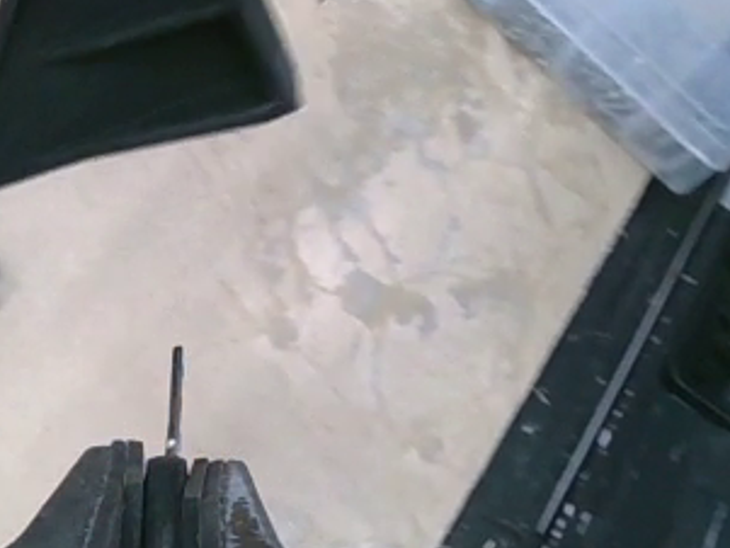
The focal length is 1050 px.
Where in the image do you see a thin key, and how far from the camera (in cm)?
[173, 394], 42.2 cm

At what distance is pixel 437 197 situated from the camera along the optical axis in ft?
1.739

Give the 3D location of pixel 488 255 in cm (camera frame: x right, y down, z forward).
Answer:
(5.8, -0.8, 52.4)

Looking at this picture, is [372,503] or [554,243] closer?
[372,503]

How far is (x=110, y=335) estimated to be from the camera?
1.394 feet

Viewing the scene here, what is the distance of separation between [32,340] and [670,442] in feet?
0.965

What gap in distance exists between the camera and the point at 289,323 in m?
0.462

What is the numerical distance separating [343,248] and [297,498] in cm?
12.5

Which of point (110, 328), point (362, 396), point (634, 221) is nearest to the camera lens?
point (110, 328)

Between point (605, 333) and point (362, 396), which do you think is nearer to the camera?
point (362, 396)

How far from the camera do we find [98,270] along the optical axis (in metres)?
0.437

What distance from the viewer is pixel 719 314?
1.814ft

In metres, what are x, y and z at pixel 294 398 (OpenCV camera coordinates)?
(-0.031, 0.053, 0.445)

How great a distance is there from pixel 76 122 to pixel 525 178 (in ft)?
1.213

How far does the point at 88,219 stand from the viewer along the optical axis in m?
0.447

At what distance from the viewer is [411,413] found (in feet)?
1.521

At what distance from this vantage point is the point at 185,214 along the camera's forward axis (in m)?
0.468
